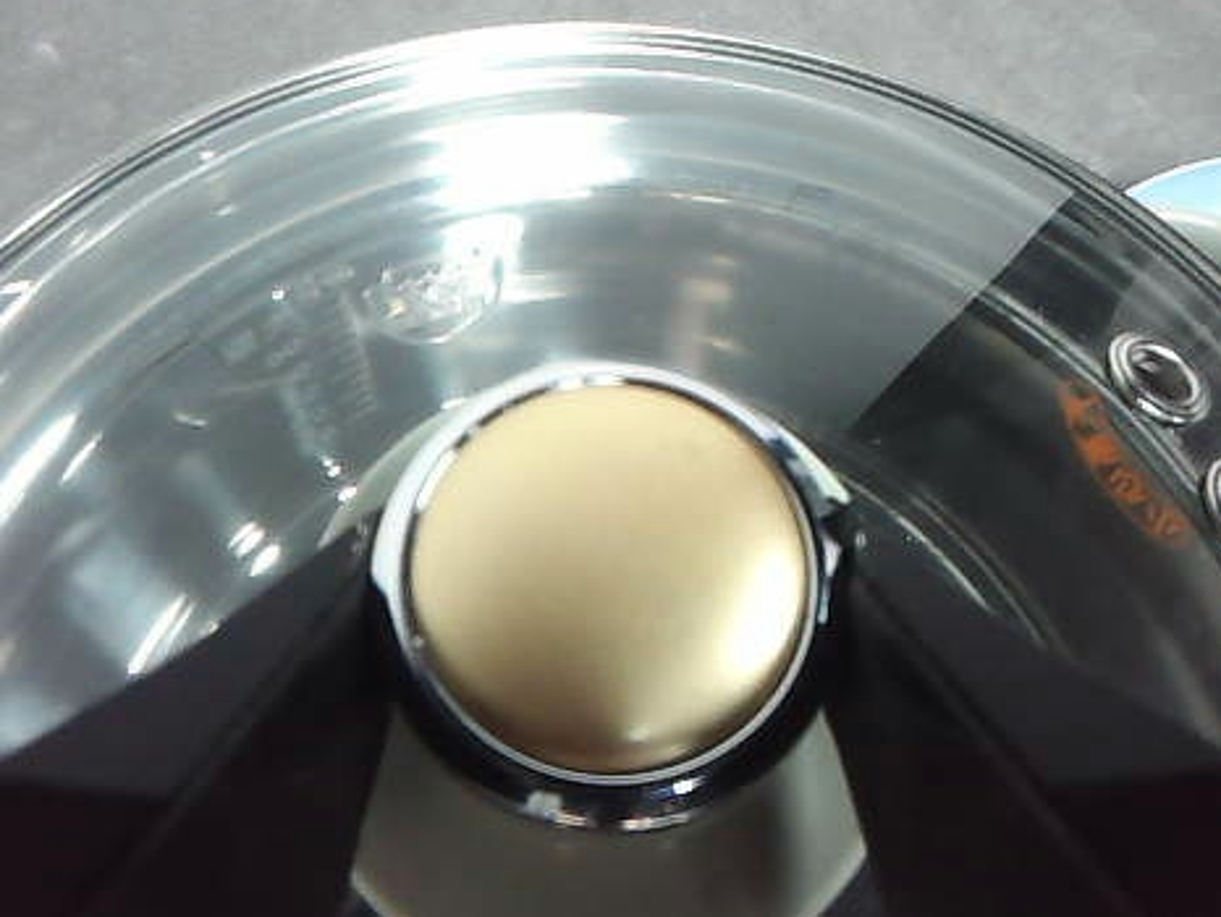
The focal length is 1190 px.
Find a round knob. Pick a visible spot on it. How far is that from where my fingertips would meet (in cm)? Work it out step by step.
Where the fingertips would meet: at (606, 545), depth: about 13.3 cm
Round knob: at (614, 554), depth: about 11.7 cm
Forward = object depth - fingertip depth = 11.7 - 13.3 = -1.6 cm
Right of the fingertips: about 0.1 cm
Down from the fingertips: about -0.2 cm
Distance = sqrt(forward^2 + right^2 + down^2) = sqrt((-1.6)^2 + 0.1^2 + (-0.2)^2) = 1.6 cm
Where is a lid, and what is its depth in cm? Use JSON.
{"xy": [672, 323], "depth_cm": 20.5}
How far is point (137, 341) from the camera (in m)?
0.187
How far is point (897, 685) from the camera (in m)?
0.105
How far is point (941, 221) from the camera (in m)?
0.189
